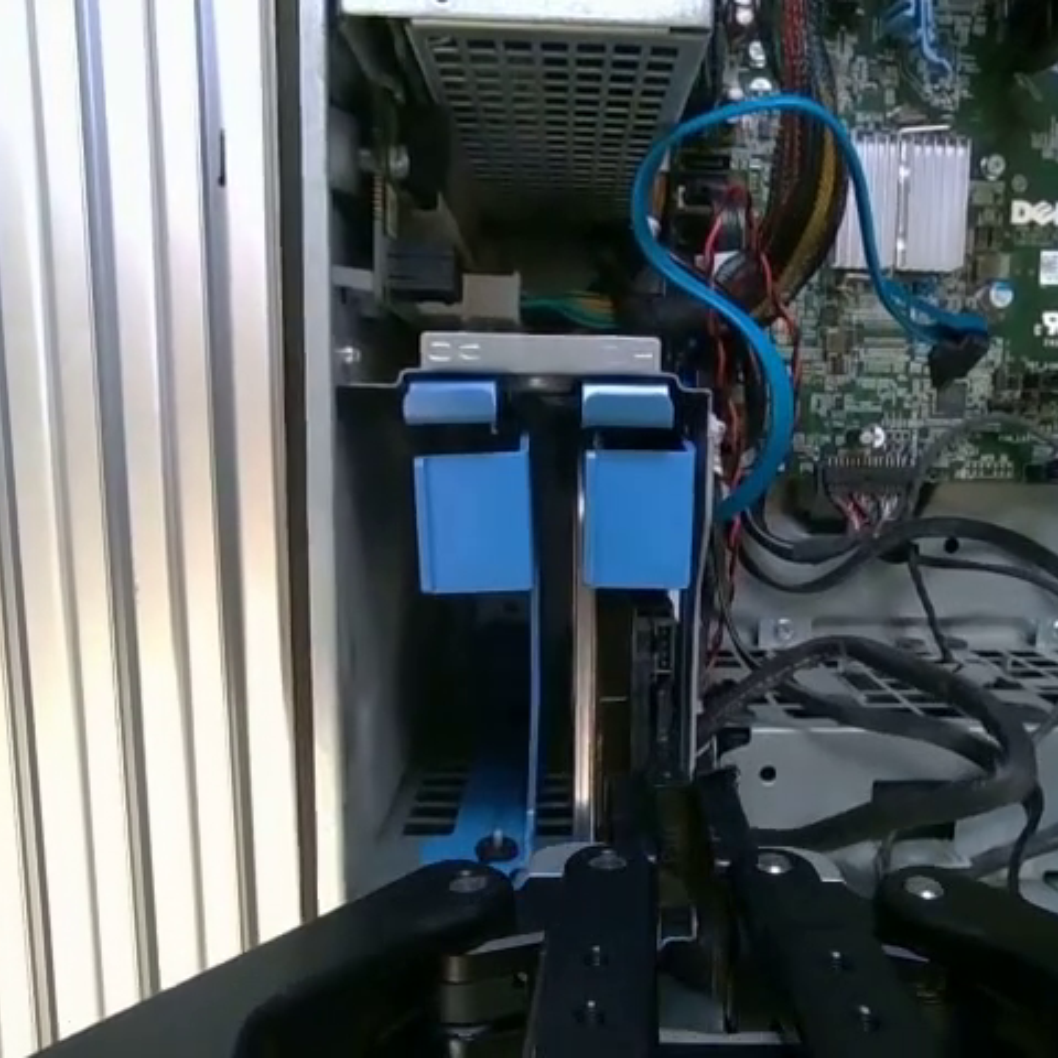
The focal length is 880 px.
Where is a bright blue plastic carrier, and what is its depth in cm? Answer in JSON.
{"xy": [635, 512], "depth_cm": 16.6}
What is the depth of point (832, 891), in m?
0.10
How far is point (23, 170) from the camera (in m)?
0.30
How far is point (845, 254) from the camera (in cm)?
29.3
